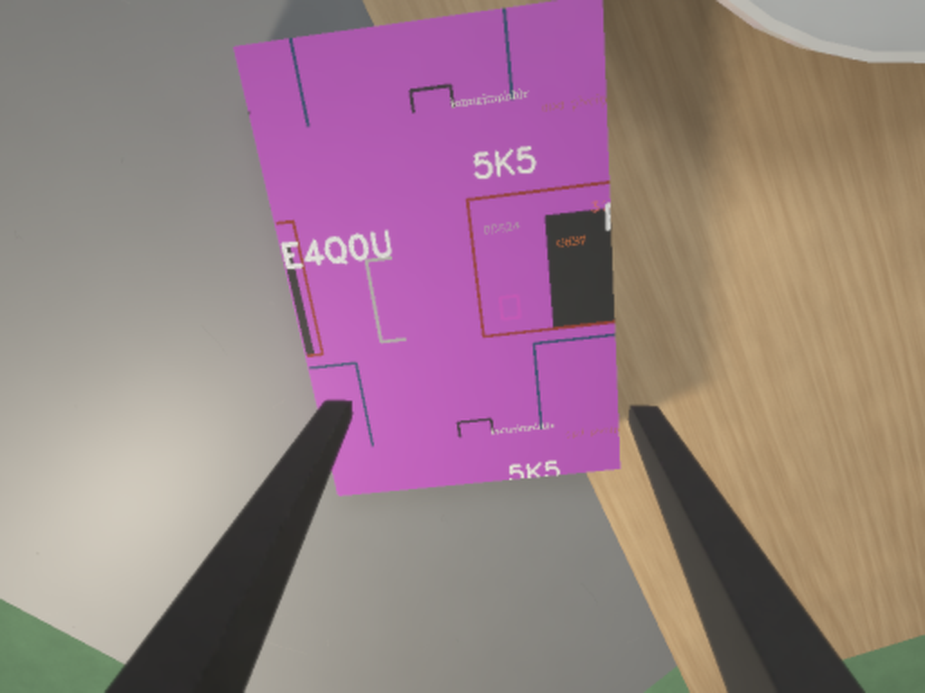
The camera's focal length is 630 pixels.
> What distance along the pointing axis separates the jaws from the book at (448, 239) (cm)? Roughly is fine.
10 centimetres.
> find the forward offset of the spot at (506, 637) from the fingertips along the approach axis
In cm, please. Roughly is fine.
14 centimetres.
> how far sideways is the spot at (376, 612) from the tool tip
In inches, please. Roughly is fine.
Left: 2 inches.
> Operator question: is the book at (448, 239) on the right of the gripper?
No.
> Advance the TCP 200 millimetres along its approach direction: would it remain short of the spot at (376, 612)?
No.
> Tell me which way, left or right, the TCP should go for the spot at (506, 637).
Right.
